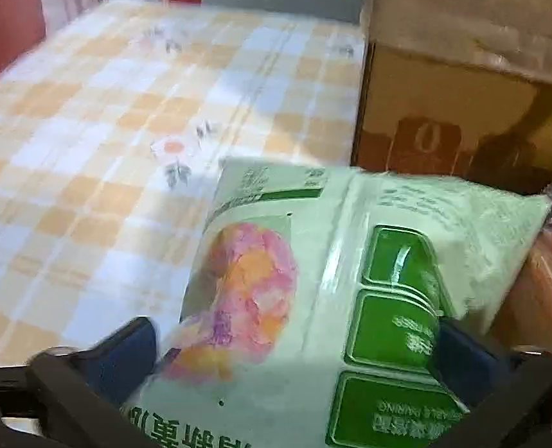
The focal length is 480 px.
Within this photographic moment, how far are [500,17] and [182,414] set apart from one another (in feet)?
0.680

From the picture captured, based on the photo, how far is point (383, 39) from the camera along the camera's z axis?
214mm

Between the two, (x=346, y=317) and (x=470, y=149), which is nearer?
(x=346, y=317)

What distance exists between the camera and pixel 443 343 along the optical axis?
0.384ft

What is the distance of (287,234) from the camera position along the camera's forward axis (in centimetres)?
14.0

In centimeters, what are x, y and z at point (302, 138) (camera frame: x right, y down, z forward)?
(1.8, -5.6, 31.6)

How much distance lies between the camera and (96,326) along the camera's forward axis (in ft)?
0.671

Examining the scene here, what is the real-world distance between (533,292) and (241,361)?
4.95 inches

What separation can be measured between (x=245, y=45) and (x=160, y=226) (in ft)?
0.774

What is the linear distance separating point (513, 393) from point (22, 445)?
0.084 meters

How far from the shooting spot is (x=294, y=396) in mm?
115

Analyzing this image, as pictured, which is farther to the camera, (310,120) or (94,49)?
(94,49)

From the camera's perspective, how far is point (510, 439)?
0.065 meters

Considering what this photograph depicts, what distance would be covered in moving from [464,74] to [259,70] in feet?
0.673

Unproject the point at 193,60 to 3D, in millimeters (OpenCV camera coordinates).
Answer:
(-72, -140, 392)

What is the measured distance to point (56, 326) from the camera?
202mm

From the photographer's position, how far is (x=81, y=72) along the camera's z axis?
14.65 inches

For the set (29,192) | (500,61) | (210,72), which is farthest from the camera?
(210,72)

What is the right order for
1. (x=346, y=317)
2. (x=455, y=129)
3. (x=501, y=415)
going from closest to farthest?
(x=501, y=415) → (x=346, y=317) → (x=455, y=129)

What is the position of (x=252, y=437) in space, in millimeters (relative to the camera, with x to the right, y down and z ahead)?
(-6, 53, 111)

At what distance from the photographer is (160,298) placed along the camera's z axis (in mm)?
219

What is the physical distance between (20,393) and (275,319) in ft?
0.221

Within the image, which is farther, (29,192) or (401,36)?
(29,192)
